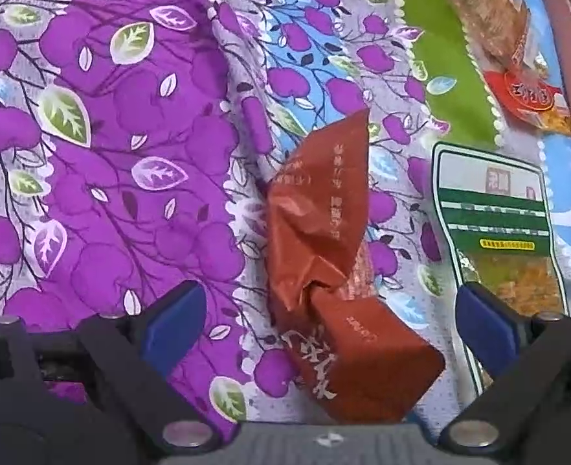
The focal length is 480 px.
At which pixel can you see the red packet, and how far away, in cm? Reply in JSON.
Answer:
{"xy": [334, 288], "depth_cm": 15.4}

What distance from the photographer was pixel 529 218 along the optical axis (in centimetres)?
24.1

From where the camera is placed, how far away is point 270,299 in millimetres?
173

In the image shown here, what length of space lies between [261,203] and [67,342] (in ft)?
0.395

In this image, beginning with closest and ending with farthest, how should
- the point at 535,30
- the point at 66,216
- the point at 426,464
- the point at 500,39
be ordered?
the point at 426,464
the point at 66,216
the point at 500,39
the point at 535,30

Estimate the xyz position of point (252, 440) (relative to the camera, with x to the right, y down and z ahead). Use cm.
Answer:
(-0.5, 2.9, 6.3)

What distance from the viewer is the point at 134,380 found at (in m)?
0.078

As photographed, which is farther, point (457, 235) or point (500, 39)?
point (500, 39)

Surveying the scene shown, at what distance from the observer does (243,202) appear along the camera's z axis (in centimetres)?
19.7

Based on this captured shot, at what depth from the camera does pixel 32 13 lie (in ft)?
0.611

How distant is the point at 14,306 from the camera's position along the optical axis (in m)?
0.155

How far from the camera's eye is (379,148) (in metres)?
0.234

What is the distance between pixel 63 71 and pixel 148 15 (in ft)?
0.162

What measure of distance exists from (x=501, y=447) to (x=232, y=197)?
154mm

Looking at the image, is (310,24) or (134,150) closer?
(134,150)

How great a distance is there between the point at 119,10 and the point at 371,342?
0.179m

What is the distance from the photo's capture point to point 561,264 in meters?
0.253

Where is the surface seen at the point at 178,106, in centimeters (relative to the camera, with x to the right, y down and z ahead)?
(-4.6, -5.2, 19.6)
